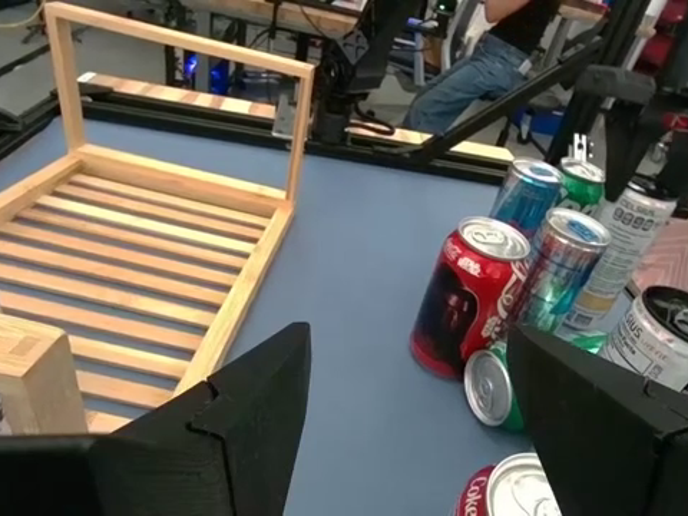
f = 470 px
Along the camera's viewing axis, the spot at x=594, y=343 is 14.1 inches out.
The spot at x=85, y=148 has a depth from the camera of 20.5 inches.
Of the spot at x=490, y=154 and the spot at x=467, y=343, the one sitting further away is the spot at x=490, y=154.
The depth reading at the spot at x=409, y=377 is 15.0 inches.
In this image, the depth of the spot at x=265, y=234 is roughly 18.6 inches.
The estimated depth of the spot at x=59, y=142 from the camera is 22.4 inches.
